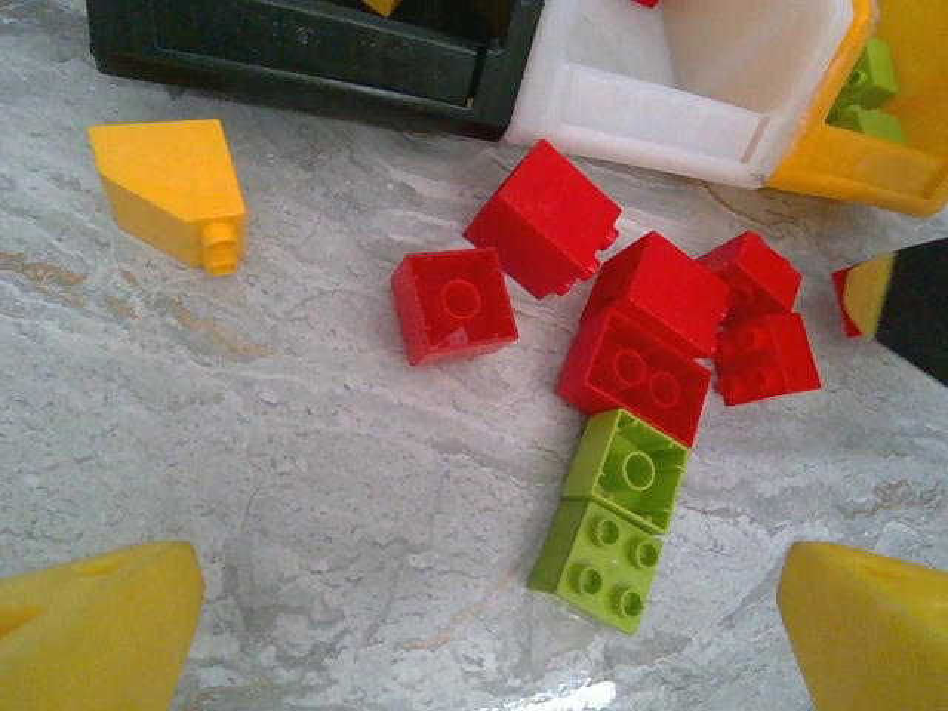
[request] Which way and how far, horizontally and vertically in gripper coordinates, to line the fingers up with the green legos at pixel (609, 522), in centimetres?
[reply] You'd move 3.8 centimetres to the right and 5.4 centimetres down.
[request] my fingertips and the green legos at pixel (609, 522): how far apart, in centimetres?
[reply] My estimate: 10.0 centimetres.
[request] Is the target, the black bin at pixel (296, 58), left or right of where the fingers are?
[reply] For the black bin at pixel (296, 58), it's left.
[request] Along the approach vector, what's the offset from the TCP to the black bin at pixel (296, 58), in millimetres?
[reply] Roughly 118 millimetres.
